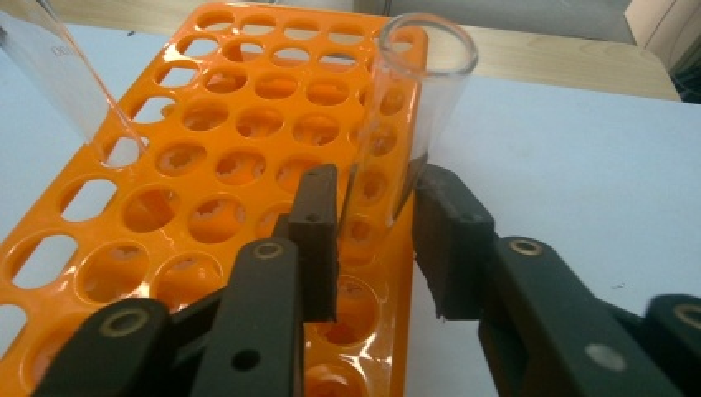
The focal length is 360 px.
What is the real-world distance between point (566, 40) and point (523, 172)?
0.186 m

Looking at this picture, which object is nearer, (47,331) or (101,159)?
(47,331)

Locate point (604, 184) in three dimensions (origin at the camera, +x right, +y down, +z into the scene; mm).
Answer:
(134, -7, 189)

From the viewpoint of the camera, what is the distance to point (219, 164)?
128mm

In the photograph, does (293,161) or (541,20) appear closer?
(293,161)

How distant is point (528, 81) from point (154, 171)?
260 millimetres

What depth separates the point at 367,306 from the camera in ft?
0.300

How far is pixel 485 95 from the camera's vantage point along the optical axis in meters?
0.229

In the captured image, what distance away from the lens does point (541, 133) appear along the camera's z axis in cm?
21.0

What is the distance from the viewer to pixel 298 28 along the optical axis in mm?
187

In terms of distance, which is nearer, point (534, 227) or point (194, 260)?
point (194, 260)

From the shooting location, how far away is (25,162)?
19.0 cm

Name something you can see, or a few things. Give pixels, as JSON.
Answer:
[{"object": "upright glass tube", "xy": [414, 100]}]

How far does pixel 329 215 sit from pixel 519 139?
169mm

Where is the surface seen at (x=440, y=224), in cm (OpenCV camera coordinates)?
(2.0, 0.6, 7.8)

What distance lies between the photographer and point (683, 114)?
218 millimetres

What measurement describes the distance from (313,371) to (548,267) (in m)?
0.059

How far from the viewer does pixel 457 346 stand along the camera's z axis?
140mm
